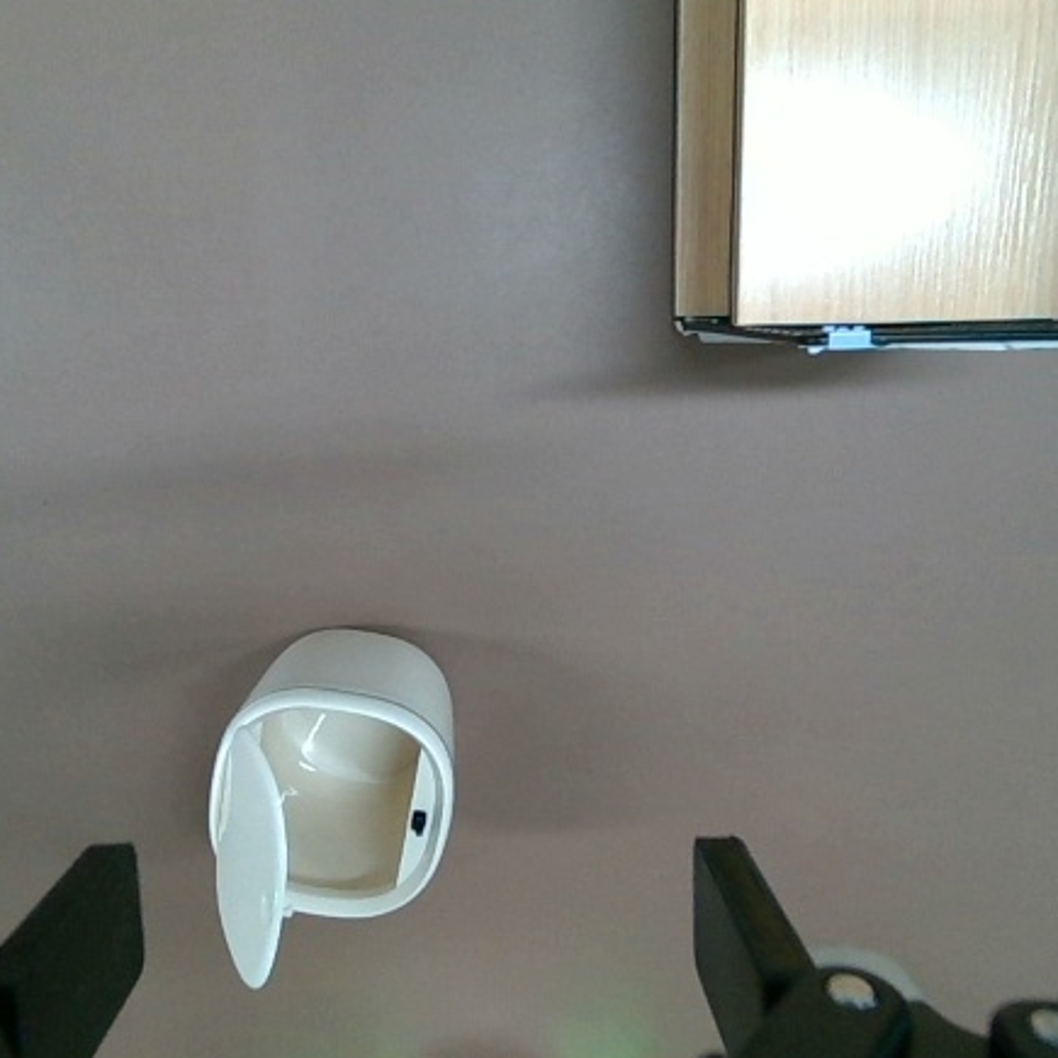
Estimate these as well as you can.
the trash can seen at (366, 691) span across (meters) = 0.13
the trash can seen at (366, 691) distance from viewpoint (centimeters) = 51
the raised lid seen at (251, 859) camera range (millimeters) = 475
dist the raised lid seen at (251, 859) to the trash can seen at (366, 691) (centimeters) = 10
